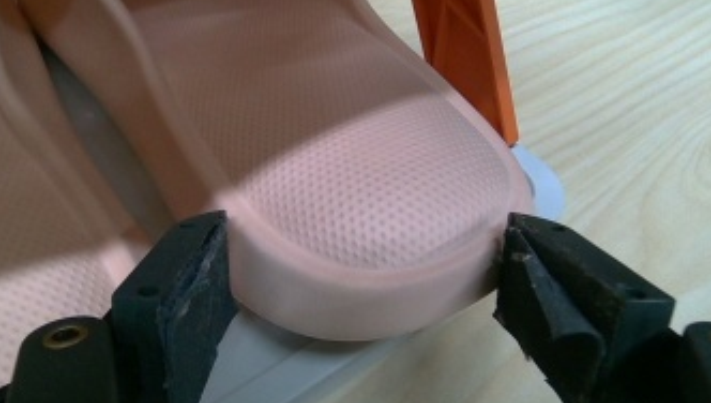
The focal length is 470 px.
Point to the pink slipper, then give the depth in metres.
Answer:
[343,168], 0.097 metres

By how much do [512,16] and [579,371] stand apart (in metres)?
0.257

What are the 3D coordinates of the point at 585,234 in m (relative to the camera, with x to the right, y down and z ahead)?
(0.080, 0.012, 0.167)

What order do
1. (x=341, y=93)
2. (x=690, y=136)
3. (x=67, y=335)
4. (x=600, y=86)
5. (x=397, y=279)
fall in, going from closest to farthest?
(x=67, y=335) → (x=397, y=279) → (x=341, y=93) → (x=690, y=136) → (x=600, y=86)

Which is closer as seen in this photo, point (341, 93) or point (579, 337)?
point (579, 337)

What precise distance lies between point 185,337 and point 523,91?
0.204 m

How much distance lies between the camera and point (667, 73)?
25.6cm

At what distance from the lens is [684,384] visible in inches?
2.44

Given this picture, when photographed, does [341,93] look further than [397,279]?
Yes

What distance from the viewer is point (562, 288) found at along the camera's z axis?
0.079 meters

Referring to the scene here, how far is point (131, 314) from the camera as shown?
62 millimetres

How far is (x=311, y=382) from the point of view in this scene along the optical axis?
0.373 feet

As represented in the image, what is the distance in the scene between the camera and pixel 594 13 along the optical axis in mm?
298

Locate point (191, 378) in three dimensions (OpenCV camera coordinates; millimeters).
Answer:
(-26, 28, 71)

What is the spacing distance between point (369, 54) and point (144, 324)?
0.104 meters

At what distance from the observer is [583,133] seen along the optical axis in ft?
0.687

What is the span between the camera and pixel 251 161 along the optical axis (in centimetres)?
9.8

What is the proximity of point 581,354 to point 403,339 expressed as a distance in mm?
65
